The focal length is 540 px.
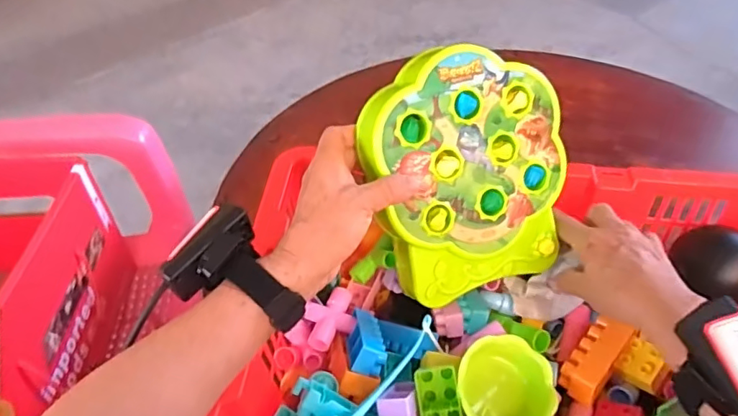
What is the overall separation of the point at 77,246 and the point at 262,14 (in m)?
1.58

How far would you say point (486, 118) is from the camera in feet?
1.39

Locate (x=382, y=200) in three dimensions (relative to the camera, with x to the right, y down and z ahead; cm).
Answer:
(1.0, -0.5, 39.3)

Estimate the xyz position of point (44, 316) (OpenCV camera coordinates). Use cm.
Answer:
(-34.3, 11.4, 57.5)

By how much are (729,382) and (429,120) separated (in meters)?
0.25

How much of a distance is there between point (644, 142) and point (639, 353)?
1.370 ft

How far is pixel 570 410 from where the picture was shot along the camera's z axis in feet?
1.39

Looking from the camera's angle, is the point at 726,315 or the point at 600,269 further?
the point at 600,269

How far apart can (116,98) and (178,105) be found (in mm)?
187

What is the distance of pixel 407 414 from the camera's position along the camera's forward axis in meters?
0.38

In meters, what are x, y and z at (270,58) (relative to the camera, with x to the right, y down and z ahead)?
(-0.333, -0.502, 1.831)

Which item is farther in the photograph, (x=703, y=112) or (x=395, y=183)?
(x=703, y=112)

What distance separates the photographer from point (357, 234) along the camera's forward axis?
0.39 m

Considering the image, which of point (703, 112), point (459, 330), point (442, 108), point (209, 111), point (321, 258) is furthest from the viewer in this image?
point (209, 111)

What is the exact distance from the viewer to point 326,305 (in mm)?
472

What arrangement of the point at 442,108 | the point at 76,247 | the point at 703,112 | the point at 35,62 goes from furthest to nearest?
the point at 35,62, the point at 703,112, the point at 76,247, the point at 442,108

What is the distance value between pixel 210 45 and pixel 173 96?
26.7 cm

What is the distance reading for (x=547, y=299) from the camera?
48.0cm

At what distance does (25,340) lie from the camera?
21.40 inches

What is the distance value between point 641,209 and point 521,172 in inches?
6.00

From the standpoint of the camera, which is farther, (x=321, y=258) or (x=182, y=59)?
(x=182, y=59)

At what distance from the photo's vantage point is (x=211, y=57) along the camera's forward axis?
1.82 m

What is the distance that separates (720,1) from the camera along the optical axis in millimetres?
2029
